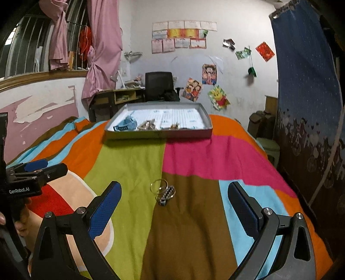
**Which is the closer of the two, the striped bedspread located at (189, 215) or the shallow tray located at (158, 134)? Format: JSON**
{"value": "striped bedspread"}

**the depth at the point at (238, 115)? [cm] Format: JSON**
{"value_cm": 212.7}

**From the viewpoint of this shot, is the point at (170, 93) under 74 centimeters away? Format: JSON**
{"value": false}

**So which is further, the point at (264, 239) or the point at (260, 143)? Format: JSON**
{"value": "point at (260, 143)"}

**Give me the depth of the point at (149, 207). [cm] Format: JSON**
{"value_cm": 25.3}

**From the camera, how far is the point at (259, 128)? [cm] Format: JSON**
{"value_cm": 113.6}

